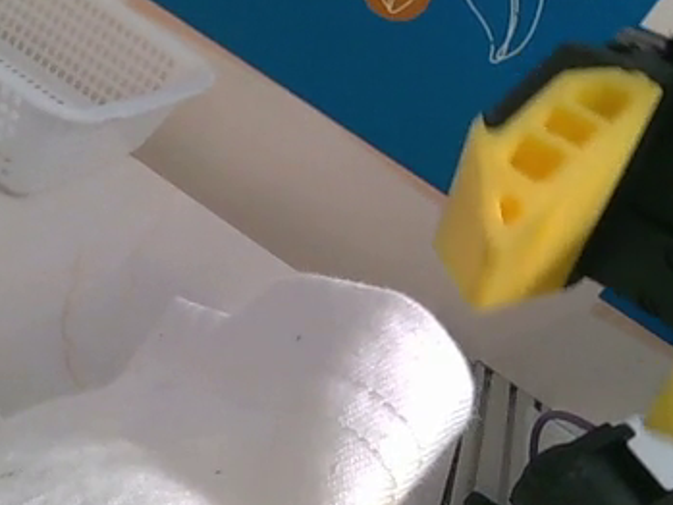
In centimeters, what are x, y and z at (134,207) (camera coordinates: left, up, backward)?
(18.1, 4.0, -66.8)

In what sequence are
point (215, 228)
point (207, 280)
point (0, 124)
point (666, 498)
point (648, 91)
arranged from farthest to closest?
point (215, 228)
point (207, 280)
point (0, 124)
point (666, 498)
point (648, 91)

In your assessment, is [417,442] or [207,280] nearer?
[417,442]

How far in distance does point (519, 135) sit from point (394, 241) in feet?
1.959

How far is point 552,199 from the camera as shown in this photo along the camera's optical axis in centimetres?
15.5

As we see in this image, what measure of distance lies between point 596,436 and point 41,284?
14.83 inches

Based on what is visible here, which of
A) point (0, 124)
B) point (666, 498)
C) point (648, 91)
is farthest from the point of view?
point (0, 124)

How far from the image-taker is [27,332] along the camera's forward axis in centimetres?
47.7

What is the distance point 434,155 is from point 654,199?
0.528 metres

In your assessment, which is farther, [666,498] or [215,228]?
[215,228]

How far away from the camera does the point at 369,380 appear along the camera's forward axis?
0.274 feet

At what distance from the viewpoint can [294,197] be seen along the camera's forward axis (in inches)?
30.37

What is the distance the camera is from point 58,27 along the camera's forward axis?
0.752m

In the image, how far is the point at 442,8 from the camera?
0.682 m

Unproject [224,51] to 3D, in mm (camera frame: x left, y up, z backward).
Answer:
(109, 195, -742)

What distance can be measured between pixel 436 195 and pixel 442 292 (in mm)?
99

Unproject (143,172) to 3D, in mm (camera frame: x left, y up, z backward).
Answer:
(187, 77, -728)

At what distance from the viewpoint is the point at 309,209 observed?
30.36 inches

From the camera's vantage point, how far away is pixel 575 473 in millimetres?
432

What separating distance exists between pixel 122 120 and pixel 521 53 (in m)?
0.344

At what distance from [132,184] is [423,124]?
0.902ft

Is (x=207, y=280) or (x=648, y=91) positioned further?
(x=207, y=280)

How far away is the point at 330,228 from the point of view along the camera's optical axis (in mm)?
773
